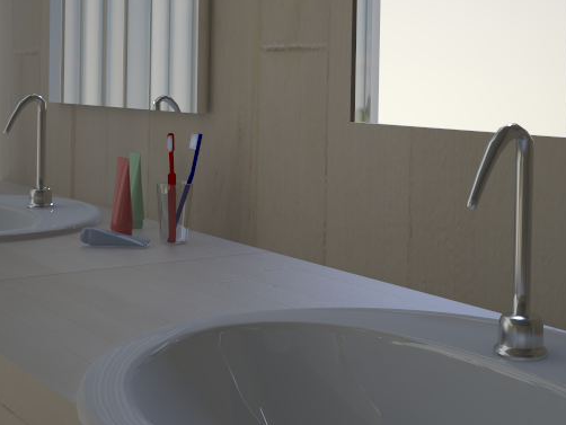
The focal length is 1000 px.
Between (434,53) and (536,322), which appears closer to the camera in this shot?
(536,322)

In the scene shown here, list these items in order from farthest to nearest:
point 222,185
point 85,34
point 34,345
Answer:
point 85,34 → point 222,185 → point 34,345

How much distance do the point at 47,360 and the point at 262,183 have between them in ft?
2.14

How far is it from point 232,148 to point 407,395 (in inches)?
28.0

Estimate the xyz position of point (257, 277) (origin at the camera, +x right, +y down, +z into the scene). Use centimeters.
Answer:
(-3, 9, 135)

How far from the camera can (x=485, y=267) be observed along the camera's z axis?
1177 mm

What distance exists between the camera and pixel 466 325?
3.45 ft

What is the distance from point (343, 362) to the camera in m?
1.05

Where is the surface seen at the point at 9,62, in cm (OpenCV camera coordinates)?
(-67, -37, 246)

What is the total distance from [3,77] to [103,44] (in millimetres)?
638

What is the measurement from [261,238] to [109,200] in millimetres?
550

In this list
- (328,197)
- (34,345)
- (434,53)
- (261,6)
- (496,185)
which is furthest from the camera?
(261,6)

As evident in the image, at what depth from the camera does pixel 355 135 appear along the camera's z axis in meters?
1.36

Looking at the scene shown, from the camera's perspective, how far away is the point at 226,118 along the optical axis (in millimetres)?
1636

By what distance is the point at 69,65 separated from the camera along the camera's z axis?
210cm

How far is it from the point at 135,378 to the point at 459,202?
49cm

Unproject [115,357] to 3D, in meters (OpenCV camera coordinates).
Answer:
(-0.15, 0.13, 0.92)

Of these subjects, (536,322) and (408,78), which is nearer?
(536,322)

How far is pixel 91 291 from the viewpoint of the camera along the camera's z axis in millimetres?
1255

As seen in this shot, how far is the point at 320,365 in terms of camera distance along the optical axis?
105 cm

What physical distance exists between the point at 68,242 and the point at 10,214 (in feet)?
1.28

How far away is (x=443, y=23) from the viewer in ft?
3.96

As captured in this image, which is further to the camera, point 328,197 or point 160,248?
point 160,248
